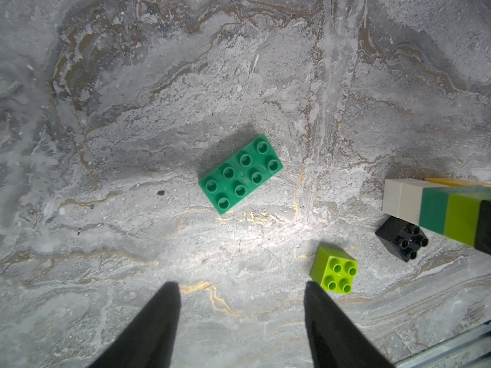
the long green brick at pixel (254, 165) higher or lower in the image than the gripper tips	higher
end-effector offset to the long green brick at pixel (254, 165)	0.4 inches to the right, 0.7 inches up, 3.6 inches forward
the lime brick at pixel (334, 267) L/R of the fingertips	right
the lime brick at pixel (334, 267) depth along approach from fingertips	3.0 inches
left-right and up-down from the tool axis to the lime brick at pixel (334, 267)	3.3 inches to the right, 2.8 inches down
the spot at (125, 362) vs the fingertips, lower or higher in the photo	lower
